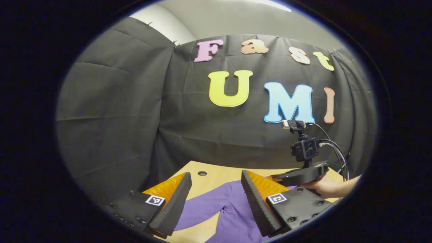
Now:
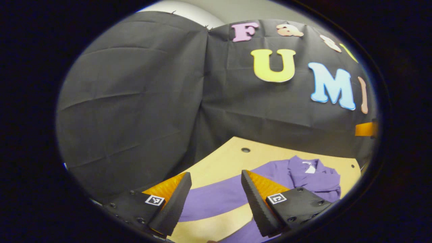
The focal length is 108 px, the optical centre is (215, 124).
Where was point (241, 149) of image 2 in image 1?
[198, 172]
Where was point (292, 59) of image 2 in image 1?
[247, 81]
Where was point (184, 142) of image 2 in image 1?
[145, 166]
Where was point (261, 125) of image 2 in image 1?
[215, 148]
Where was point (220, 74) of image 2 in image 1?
[176, 98]
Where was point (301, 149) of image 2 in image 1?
[257, 168]
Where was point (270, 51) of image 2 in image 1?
[227, 73]
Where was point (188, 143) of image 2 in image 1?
[149, 167]
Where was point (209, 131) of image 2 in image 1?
[167, 155]
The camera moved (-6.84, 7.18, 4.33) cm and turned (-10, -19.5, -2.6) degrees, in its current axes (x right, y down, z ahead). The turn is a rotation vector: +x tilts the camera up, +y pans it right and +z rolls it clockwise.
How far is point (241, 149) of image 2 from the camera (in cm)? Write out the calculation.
Same point in image 1: (198, 172)
Lens distortion: too large to triangulate
Estimated depth ≈ 65.8 cm
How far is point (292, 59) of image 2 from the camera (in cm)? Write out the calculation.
Same point in image 1: (247, 81)
Lens distortion: too large to triangulate
Estimated depth ≈ 51.9 cm
